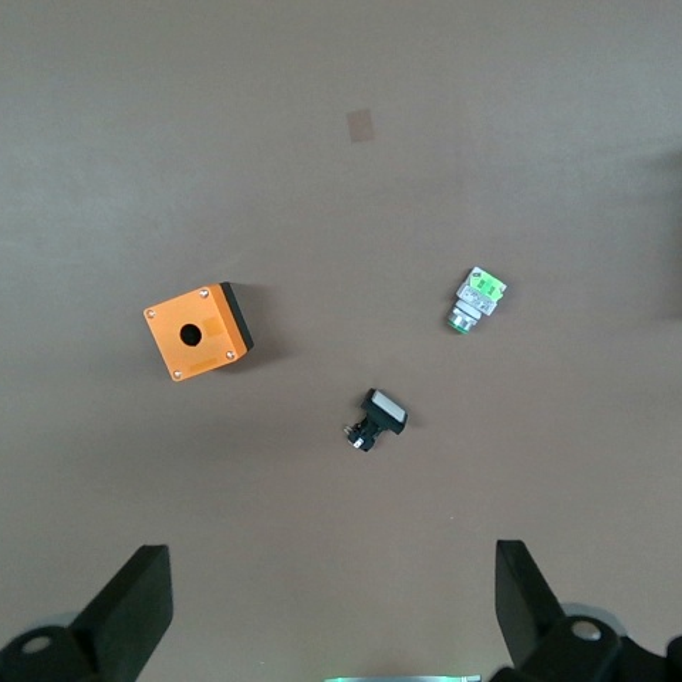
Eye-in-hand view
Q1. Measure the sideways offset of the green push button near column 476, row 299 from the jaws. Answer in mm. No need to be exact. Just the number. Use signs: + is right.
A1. 115

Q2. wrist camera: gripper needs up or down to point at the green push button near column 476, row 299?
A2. up

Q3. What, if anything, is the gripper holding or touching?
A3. Nothing.

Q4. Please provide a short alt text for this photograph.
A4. Three small industrial components lie on a plain surface in front of a robotic gripper.

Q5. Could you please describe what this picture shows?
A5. The picture shows an orange and black box with a round hole, a small silver and green component, and a small black component with a pale panel, all spread out on a plain grey-brown surface, with two dark gripper fingers at the lower edge.

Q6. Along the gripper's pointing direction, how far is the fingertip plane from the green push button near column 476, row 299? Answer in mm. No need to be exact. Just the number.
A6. 393

